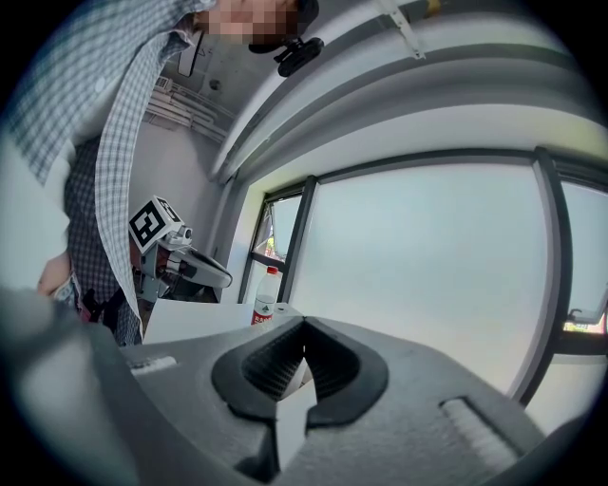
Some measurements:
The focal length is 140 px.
- In the actual world, point <290, 143> is how far from point <433, 245> in centimetres?
= 135.1
- Need to know if point <242, 238> is further from the camera than point <179, 270>. Return a boolean.
= True
- What's the depth to point <427, 240> in centimetres?
= 61.2
- From this vantage point, how far off is point <433, 245> in centimetres?
= 58.4
- Is point <345, 141> or point <290, 143> the nearer one?
= point <345, 141>
- Estimate the camera's range to point <281, 135>. [centimetres]
= 108.5
- Tell me how far it is between point <242, 238> and point <179, 270>. [centimetres]
= 167.5
